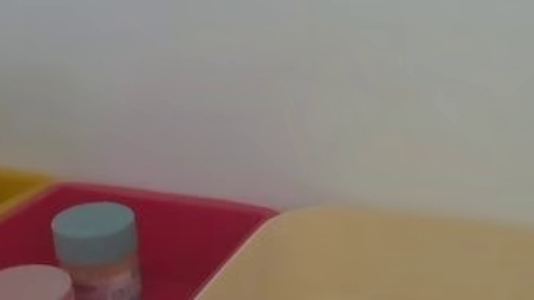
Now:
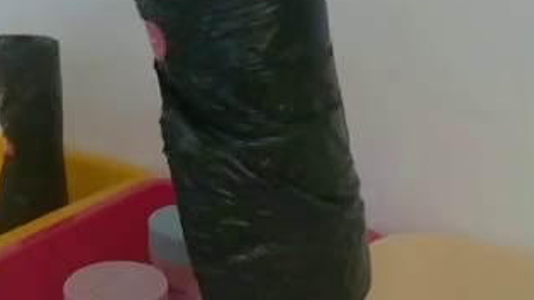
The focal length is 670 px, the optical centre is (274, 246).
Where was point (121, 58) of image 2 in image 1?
[10, 68]
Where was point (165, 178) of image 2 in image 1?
[68, 182]
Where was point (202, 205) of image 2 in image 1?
moved
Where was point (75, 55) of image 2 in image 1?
out of view
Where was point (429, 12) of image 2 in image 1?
out of view
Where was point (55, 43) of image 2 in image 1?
out of view
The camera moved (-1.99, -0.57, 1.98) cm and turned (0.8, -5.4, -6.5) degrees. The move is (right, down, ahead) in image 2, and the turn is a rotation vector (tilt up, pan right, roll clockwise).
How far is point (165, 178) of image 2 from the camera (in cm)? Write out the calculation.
In image 1: (68, 182)
Lens distortion: small
Corrected for the turn = (68, 182) rotated by (-0.8, 5.4, 6.5) degrees = (143, 174)
Disparity in x = 143 − 165 = -22 px
Pixels from centre = 143 − 274 = -131 px
Depth = (focal length × move right − pixels from centre × move ahead) / disparity = (670 × (-1.99) − (-131) × 1.98) / (-22) = (-1333.3 − (-259.38)) / (-22) = -1073.92 / (-22) = 48.8 cm
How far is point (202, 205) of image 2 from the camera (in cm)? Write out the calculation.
In image 1: it moved, so can't triangulate
Depth ≈ 17.8 cm
